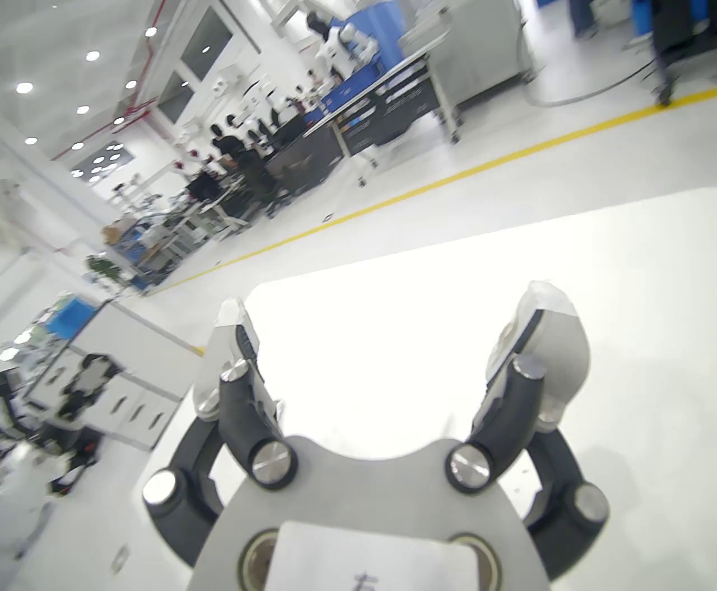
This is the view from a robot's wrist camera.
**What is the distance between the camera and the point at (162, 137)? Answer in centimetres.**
553 centimetres

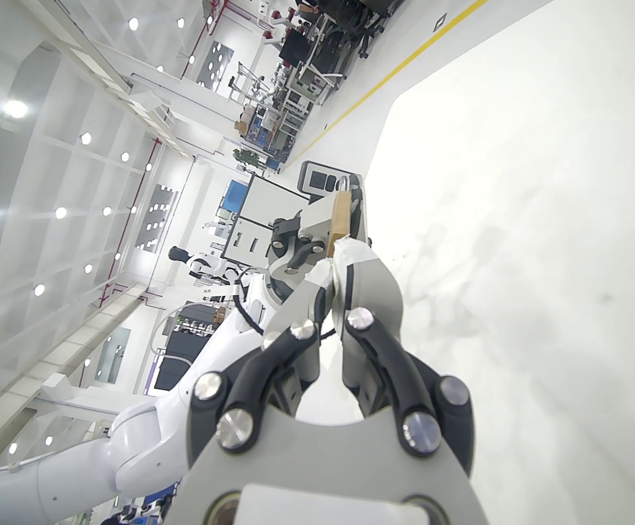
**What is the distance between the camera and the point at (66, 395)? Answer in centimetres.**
339 centimetres

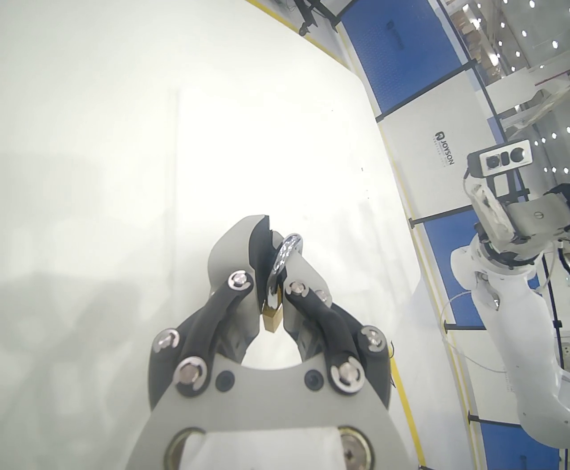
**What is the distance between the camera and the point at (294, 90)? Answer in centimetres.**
32 centimetres

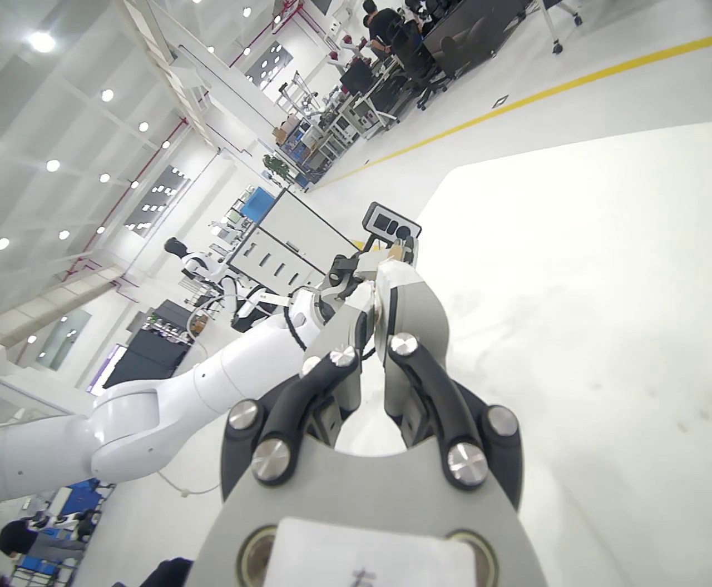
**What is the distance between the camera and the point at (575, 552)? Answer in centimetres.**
18 centimetres

